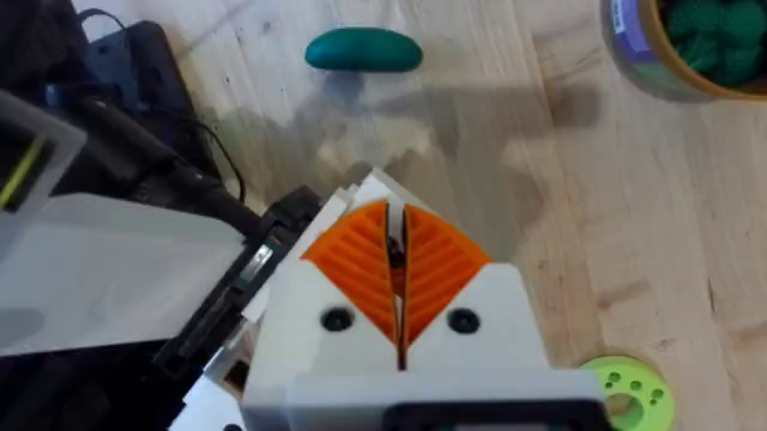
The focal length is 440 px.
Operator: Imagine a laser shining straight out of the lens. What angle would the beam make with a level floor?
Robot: 75°
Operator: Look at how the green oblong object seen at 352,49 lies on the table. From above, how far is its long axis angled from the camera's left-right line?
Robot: 0°
